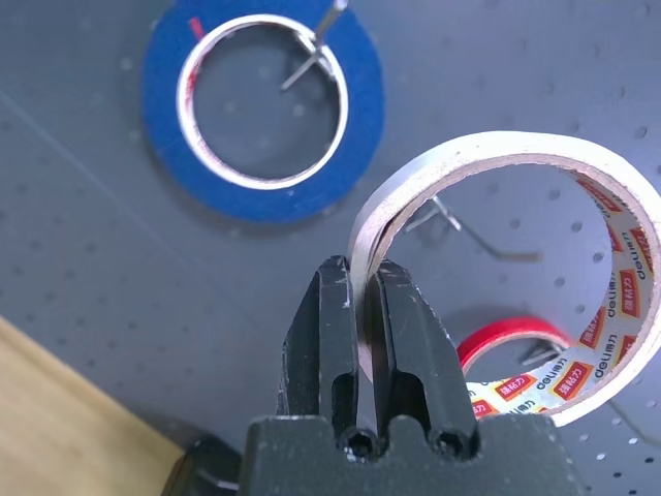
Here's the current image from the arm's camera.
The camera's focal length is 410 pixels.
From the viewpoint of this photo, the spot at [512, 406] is 5.2 inches away.
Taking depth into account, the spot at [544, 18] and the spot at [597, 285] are 5.9 inches apart.
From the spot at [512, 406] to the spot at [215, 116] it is 7.2 inches.
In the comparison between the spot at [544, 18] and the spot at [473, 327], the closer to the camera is the spot at [544, 18].
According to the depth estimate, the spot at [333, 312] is 3.7 inches from the camera.
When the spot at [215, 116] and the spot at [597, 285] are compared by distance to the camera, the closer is the spot at [215, 116].
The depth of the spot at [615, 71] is 7.7 inches.
